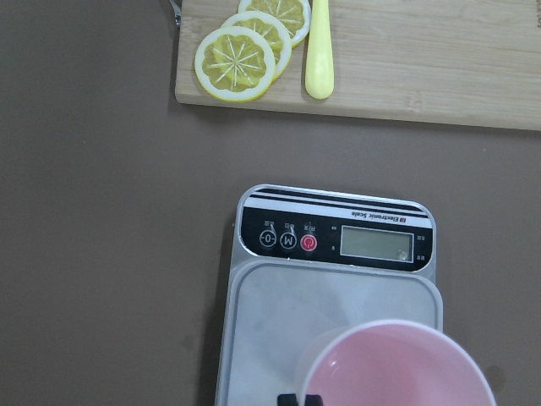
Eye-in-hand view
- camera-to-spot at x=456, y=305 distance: 11.9 inches.
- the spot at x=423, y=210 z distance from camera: 11.5 inches.
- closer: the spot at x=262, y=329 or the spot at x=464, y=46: The spot at x=262, y=329.
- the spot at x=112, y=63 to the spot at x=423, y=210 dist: 10.3 inches.
